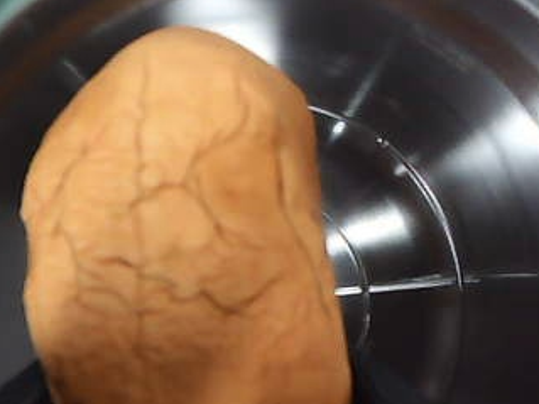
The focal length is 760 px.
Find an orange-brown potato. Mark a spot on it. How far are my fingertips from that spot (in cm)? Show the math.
Where the fingertips would meet: at (205, 380), depth ≈ 12.3 cm
Orange-brown potato: at (188, 300), depth ≈ 10.8 cm
Ahead = object depth − fingertip depth = 10.8 − 12.3 = -1.5 cm
Right of the fingertips ≈ -0.3 cm
Down from the fingertips ≈ -1.5 cm
Straight-line distance = √(ahead² + right² + down²) = √((-1.5)² + (-0.3)² + (-1.5)²) = 2.1 cm
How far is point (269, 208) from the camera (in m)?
0.113
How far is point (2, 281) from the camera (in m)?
0.169
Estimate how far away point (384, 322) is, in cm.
21.4
